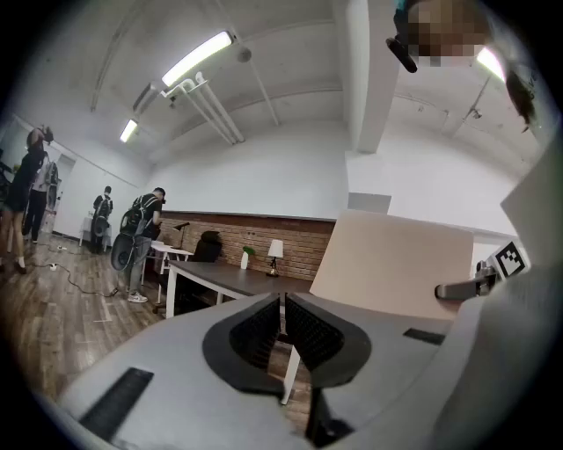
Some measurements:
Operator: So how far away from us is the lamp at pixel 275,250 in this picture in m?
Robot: 1.39
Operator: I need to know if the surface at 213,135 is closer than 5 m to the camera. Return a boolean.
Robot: true
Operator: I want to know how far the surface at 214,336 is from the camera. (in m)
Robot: 0.05
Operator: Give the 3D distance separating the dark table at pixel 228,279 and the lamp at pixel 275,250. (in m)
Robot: 0.61
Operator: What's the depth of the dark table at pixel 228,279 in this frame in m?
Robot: 0.89
